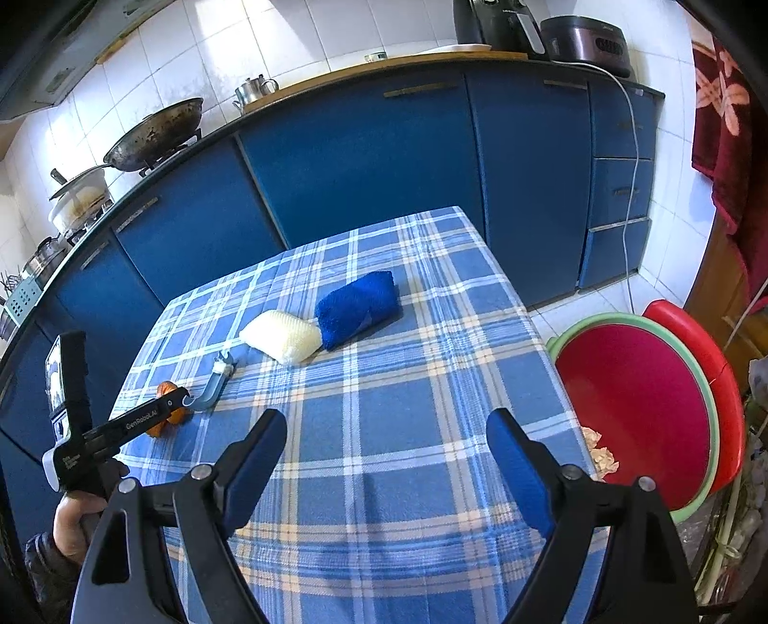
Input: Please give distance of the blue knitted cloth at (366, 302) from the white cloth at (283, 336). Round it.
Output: About 0.08 meters
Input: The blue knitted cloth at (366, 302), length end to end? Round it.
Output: About 0.08 meters
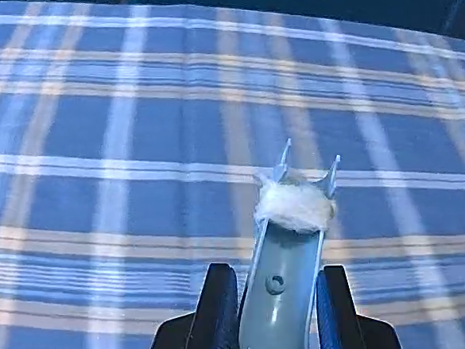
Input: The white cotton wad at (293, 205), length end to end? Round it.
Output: About 0.02 meters
